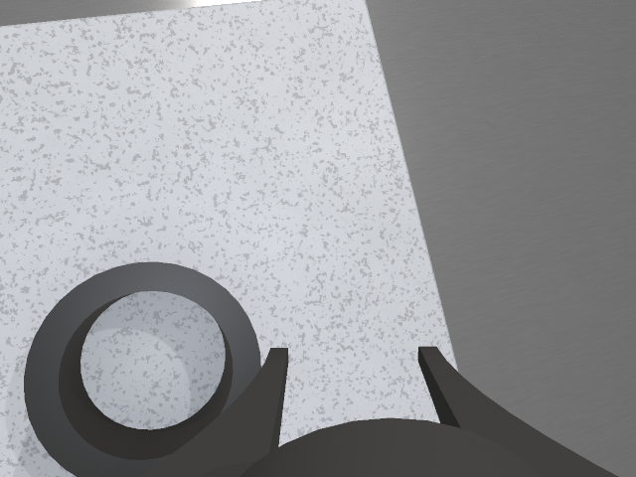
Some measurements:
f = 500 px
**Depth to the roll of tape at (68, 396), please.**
231 mm

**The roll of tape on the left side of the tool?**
Yes

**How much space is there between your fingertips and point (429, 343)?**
162 mm

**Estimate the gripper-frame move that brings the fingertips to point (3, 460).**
Left: 172 mm, down: 90 mm, forward: 63 mm

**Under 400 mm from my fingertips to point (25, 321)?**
Yes

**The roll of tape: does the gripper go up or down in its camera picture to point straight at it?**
Down

